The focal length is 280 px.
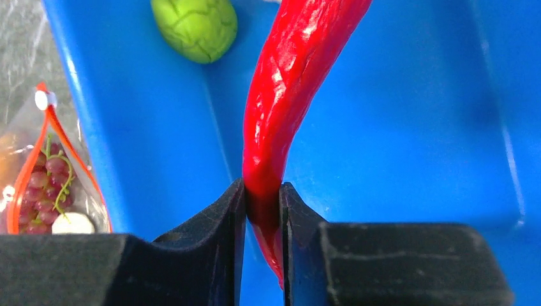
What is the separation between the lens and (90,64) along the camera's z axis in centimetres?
17.7

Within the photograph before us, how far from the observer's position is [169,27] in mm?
215

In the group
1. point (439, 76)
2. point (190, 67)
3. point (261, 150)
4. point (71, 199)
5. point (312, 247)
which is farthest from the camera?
point (71, 199)

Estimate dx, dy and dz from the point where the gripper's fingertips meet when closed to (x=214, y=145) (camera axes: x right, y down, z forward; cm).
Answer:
(-5.4, -2.5, 12.3)

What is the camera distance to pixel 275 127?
111 mm

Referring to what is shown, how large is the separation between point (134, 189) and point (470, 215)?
0.864ft

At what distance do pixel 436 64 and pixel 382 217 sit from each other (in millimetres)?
137

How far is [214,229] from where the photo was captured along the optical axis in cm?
8.0

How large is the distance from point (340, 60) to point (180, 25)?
0.135m

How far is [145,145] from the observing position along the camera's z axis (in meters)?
0.199

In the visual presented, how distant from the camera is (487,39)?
20.9 centimetres

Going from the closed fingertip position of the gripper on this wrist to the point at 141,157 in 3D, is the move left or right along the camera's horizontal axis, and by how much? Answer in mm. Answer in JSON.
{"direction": "left", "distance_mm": 89}

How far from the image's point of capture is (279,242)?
0.141 meters

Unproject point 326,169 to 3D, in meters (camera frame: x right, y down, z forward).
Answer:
(0.048, 0.016, 0.257)

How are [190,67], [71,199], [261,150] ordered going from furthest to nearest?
1. [71,199]
2. [190,67]
3. [261,150]

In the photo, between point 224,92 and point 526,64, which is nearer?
point 526,64

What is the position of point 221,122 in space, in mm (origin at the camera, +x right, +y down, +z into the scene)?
(-55, -30, 281)

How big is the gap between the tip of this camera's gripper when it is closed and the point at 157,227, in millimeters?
95

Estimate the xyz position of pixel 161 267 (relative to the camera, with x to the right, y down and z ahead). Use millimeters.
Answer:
(-18, 18, 43)

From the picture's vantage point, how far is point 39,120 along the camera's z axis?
1.161 feet

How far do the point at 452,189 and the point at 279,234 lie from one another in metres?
0.174

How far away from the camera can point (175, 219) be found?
0.679 feet

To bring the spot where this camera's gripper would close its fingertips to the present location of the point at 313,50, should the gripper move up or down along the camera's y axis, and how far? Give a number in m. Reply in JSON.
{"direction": "up", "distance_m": 0.054}

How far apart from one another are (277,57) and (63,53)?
154 mm

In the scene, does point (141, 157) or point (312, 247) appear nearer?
point (312, 247)

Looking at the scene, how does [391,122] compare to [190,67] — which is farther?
[190,67]

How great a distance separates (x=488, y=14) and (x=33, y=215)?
51.0 cm
